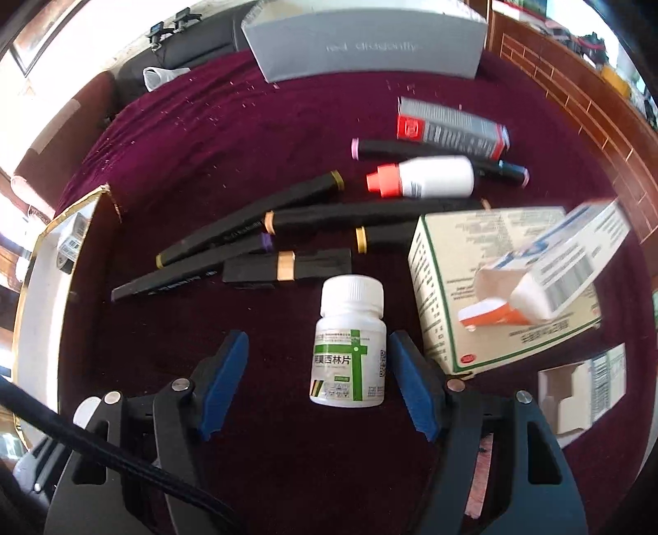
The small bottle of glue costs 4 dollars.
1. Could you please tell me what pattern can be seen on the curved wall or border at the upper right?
A brick-like pattern
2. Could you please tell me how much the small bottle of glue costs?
4 dollars
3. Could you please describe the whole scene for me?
A dark purple cloth covers a surface holding several black marker-like sticks, a white medicine bottle, a small white bottle with a red cap and some small cartons, a few of them open. A grey box sits at the back, and a gold-edged container is on the left. Two dark gripper fingers with blue pads reach in from the bottom.
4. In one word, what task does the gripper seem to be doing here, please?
Grasping
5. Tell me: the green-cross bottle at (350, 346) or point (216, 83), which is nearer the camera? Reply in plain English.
In this photo, of the green-cross bottle at (350, 346) and point (216, 83), the one closer to the camera is the green-cross bottle at (350, 346).
